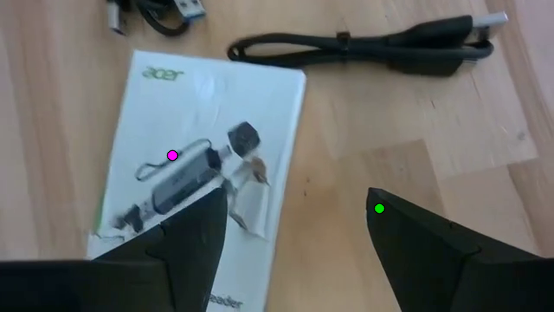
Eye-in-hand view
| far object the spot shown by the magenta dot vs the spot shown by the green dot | spot shown by the magenta dot |
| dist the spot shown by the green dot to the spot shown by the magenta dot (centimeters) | 9 |
